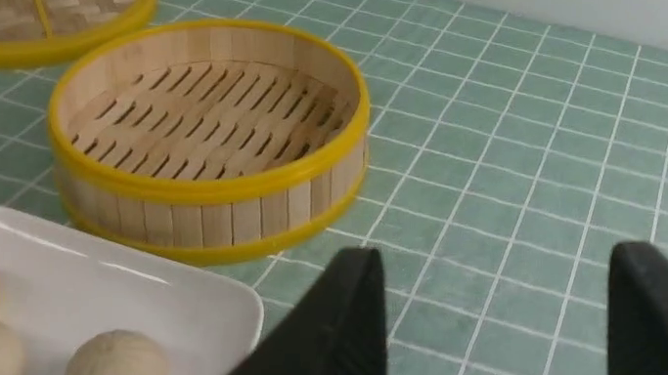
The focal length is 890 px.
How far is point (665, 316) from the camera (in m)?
0.09
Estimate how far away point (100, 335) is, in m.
0.48
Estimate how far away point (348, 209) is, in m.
0.65
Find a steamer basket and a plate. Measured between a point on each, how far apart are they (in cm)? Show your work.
Steamer basket: pixel (212, 109), depth: about 70.5 cm
Plate: pixel (82, 287), depth: about 55.8 cm
Offset in the image plane: about 11.4 cm
Depth offset = 70.5 - 55.8 = 14.7 cm
Total distance = sqrt(offset in the image plane^2 + depth offset^2) = sqrt(11.4^2 + 14.7^2) = 18.6 cm
